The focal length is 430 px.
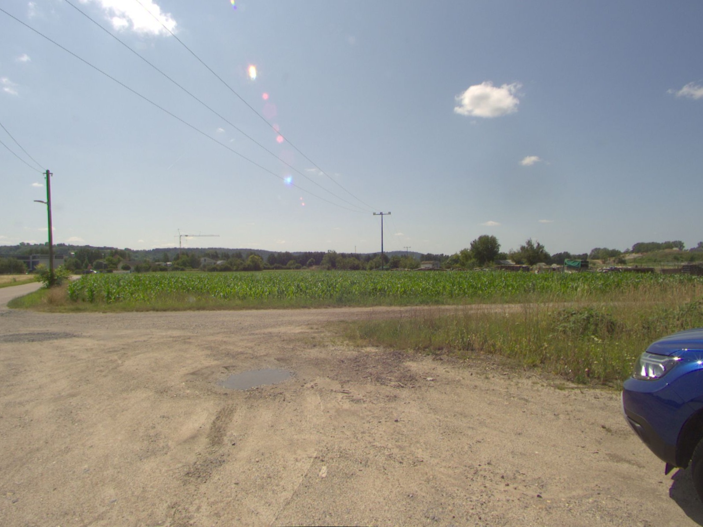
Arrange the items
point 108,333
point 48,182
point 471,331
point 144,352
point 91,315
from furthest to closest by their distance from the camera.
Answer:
point 48,182
point 91,315
point 108,333
point 471,331
point 144,352

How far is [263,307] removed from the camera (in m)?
14.9

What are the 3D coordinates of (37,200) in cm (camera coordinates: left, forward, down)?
(2241, 2948, -428)

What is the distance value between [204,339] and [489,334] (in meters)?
5.65

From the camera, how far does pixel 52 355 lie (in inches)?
286

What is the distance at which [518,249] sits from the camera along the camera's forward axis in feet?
260

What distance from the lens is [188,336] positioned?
9.31 meters

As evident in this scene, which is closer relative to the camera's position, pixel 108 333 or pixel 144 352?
pixel 144 352

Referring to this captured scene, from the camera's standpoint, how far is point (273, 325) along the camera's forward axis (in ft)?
37.5

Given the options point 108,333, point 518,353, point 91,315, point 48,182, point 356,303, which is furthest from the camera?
point 48,182

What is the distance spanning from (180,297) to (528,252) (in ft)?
247

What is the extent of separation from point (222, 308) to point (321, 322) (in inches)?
178

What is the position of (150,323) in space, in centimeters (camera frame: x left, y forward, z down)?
(550, 1144, 159)

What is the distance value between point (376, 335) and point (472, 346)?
2136 millimetres

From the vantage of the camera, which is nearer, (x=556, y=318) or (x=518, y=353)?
(x=518, y=353)

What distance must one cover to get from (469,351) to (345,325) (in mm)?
4557

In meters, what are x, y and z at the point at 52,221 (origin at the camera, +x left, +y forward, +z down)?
(21.49, 29.75, -2.90)

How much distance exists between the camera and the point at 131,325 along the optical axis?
11.1 metres

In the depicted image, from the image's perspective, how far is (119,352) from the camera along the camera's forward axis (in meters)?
7.51

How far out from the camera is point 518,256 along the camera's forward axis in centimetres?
7790

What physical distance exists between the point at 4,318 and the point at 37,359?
7.46m

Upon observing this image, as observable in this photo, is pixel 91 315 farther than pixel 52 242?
No

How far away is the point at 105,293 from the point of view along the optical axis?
19915 millimetres
